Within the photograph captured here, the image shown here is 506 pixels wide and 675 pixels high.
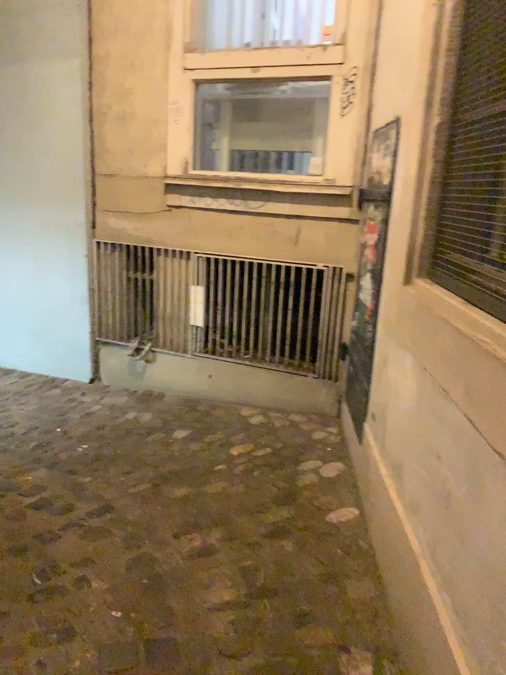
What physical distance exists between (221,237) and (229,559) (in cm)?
167

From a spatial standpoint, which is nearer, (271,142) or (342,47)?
(342,47)

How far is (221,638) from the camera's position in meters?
1.55

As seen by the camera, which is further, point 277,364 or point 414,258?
point 277,364

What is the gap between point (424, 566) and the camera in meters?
1.35

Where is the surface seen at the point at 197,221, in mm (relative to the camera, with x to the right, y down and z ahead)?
(-293, -586, 3010)

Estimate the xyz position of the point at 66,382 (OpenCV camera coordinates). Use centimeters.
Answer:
(-121, 34, 363)

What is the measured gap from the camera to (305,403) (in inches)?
118

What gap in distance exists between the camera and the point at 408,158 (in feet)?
6.15

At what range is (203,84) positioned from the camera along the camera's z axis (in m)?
2.89

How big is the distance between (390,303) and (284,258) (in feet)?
3.17

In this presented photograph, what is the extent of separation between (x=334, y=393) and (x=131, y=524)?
1.36 metres

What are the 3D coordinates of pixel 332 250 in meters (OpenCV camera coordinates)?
(0.39, -0.39, 2.73)

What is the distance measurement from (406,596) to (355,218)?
1.69m

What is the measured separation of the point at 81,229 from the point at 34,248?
1.54 feet

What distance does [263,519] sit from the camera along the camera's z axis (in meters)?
2.09

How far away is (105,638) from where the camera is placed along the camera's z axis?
1527 millimetres

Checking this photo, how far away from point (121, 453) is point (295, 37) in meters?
2.21

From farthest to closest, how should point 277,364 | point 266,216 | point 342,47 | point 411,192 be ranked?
point 277,364
point 266,216
point 342,47
point 411,192

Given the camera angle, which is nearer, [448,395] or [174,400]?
[448,395]

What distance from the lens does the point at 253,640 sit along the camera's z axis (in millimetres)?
1541

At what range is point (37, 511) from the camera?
2117 mm

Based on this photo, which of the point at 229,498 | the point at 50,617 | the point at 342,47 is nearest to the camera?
the point at 50,617
